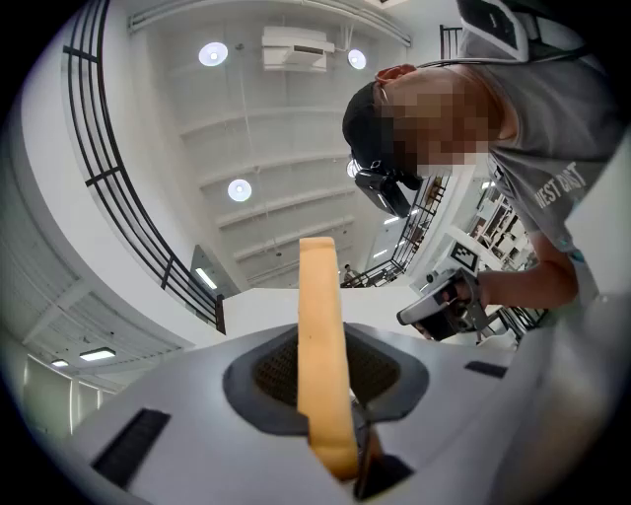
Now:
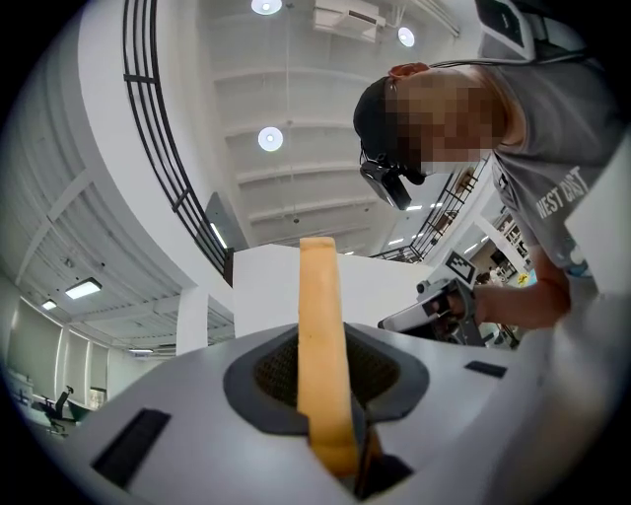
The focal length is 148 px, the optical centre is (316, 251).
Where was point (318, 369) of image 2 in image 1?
on the gripper
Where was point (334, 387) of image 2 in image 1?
on the gripper
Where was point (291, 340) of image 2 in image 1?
on the gripper
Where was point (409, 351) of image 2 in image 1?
on the gripper
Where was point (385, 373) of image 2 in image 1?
on the gripper
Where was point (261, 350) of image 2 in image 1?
on the gripper
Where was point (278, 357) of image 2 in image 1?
on the gripper
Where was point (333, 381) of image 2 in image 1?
on the gripper
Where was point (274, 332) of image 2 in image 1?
on the gripper
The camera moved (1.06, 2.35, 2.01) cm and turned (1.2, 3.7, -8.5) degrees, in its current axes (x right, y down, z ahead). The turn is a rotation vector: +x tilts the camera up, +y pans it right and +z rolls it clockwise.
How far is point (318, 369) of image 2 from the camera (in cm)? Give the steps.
Match in image 1: it moves with the camera, so can't triangulate
Depth by eye ≈ 7.3 cm
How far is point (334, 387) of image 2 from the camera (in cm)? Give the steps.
Match in image 1: it moves with the camera, so can't triangulate
Depth by eye ≈ 6.7 cm
